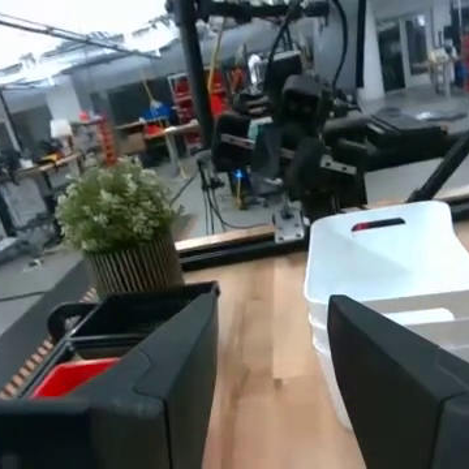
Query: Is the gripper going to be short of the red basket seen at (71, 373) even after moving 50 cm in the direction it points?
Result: No
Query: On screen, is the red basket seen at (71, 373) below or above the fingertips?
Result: Below
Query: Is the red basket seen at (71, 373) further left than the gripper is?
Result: Yes
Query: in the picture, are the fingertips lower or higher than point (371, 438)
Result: Higher
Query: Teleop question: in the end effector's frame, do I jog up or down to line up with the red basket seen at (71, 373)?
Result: Down
